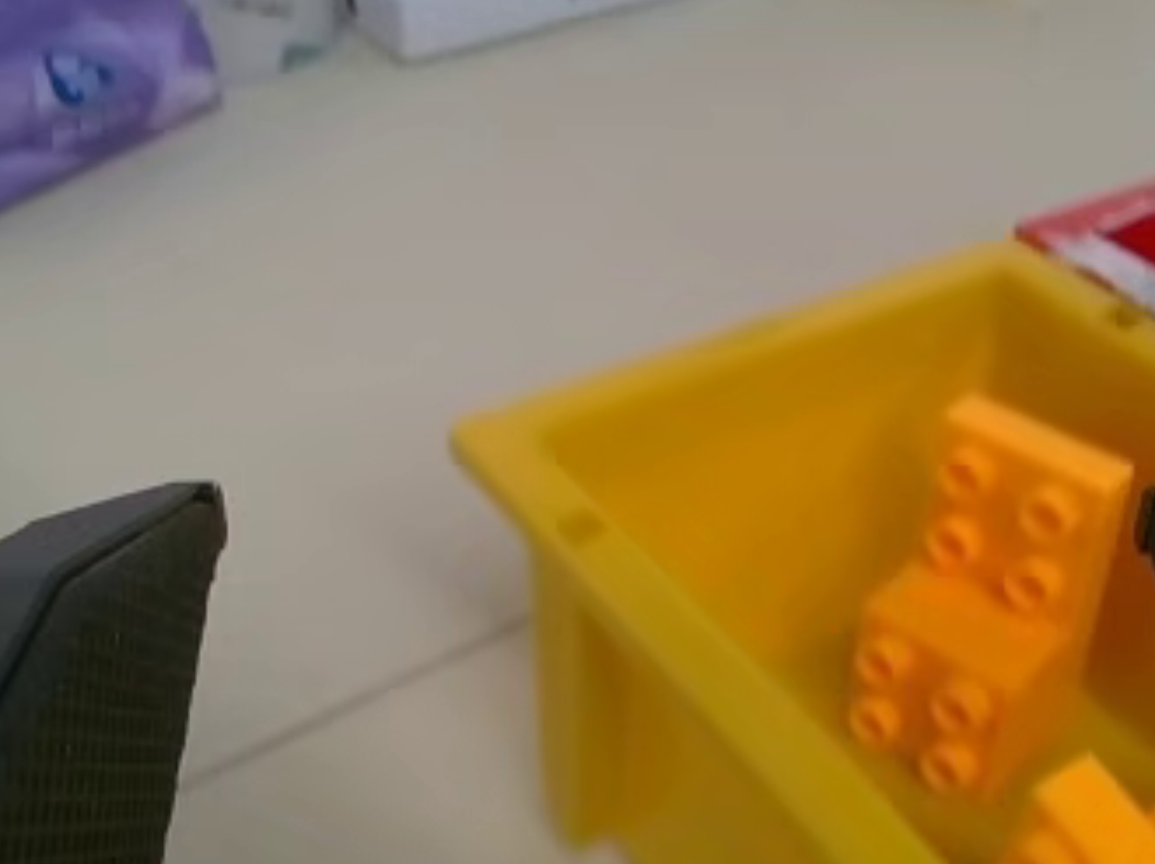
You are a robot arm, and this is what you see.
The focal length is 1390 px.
Input: Give your best guess for how wide the small orange-yellow plastic block at <971, 638> is.
Output: Roughly 3.2 centimetres.
Input: Give me a length estimate for the small orange-yellow plastic block at <971, 638>.
Output: Roughly 6.3 centimetres.
